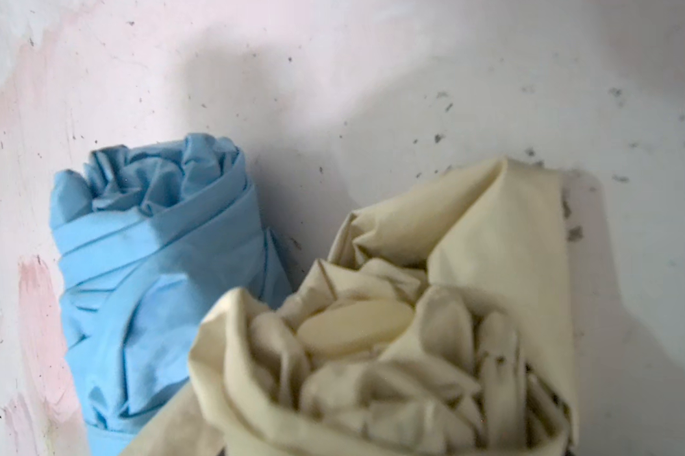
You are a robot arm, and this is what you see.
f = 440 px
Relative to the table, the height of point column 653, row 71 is 0 cm.
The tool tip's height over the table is 2 cm.
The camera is 9 cm above the table.
